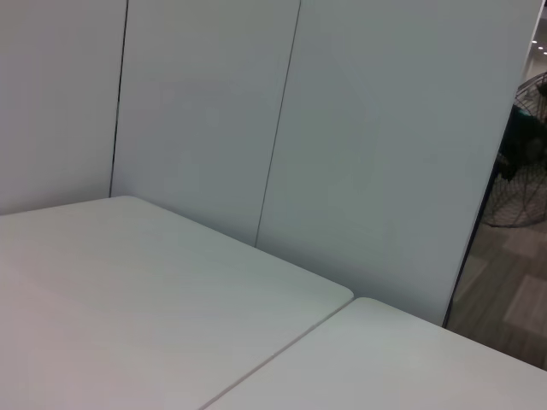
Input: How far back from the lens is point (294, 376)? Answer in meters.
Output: 0.642
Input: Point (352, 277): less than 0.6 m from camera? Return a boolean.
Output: false
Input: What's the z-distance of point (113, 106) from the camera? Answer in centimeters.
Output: 105.9
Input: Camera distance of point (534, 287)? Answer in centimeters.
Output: 273.9
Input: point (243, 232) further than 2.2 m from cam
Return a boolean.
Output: false
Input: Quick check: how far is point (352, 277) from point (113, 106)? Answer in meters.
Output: 0.583
